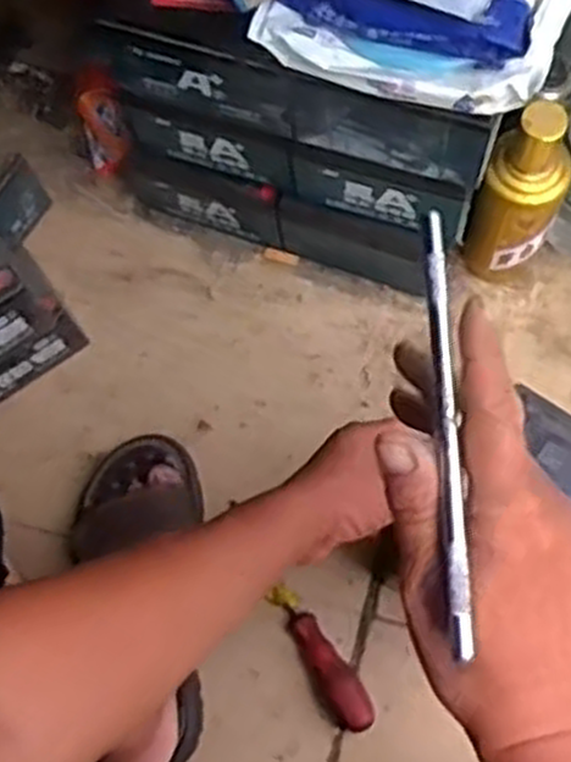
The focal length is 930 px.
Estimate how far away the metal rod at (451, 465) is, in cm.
36.9
